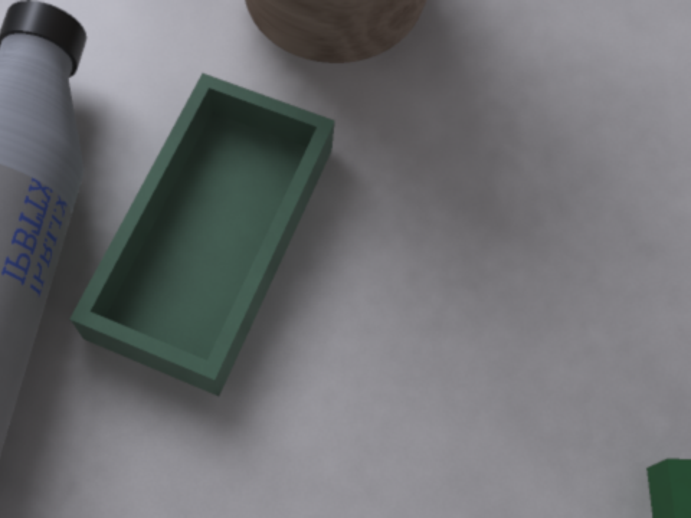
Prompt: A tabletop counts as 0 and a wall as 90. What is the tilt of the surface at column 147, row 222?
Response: 88 degrees

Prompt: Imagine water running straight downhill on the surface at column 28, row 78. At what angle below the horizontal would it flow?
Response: 32 degrees

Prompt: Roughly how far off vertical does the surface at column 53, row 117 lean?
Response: 35 degrees

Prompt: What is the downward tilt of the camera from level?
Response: 67 degrees

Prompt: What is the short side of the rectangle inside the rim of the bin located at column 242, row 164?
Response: 4.3 centimetres

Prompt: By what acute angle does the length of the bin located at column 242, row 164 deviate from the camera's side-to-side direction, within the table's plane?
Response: 69 degrees

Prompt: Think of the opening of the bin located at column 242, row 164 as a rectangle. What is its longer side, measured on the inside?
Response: 9.4 centimetres

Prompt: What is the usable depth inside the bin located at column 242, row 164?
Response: 1.7 centimetres

